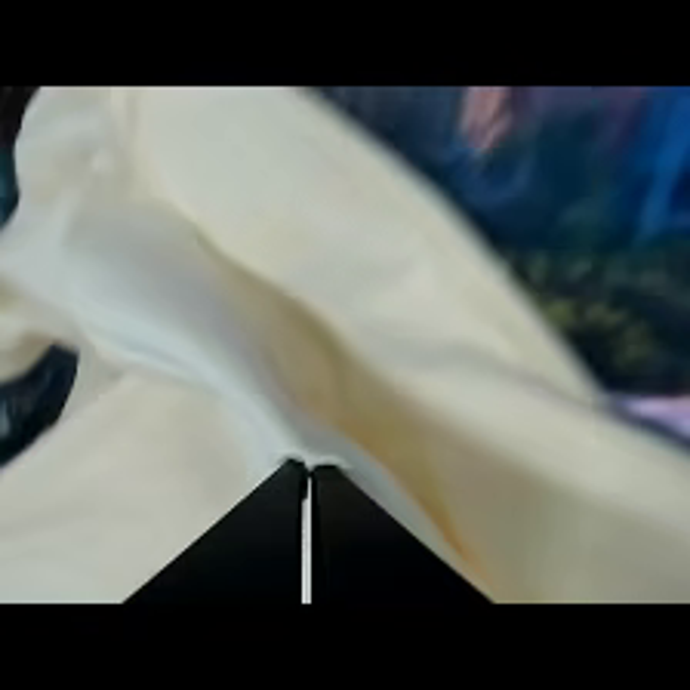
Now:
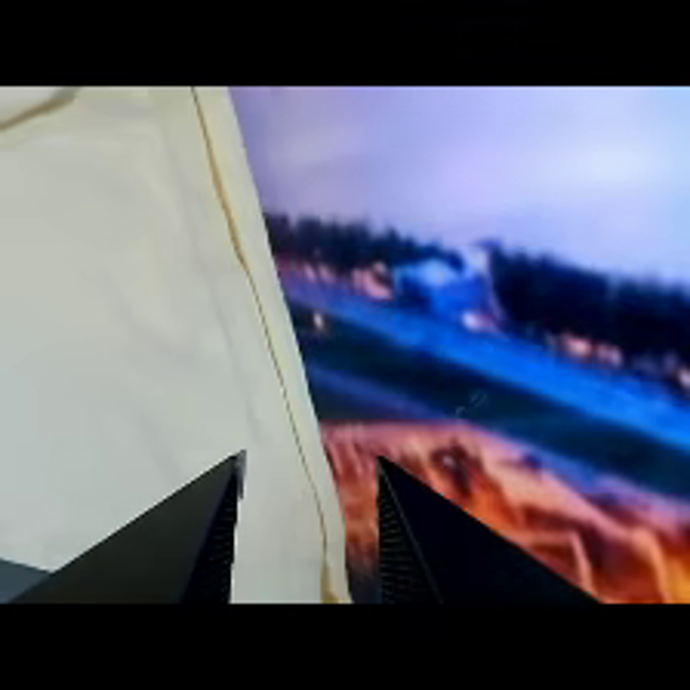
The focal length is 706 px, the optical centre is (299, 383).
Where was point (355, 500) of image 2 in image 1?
out of view
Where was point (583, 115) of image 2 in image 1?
out of view
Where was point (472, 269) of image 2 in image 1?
out of view
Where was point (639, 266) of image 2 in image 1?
out of view
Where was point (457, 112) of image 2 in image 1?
out of view
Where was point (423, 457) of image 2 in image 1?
out of view
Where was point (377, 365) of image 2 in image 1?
out of view
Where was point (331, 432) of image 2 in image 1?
out of view
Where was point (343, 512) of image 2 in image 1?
out of view
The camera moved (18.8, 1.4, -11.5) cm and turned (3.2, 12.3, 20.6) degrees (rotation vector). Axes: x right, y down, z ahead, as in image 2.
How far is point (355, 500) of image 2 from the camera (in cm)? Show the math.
In image 1: out of view, so can't triangulate
Estimated depth ≈ 28.1 cm
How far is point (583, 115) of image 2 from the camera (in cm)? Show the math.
In image 1: out of view, so can't triangulate
Estimated depth ≈ 19.0 cm
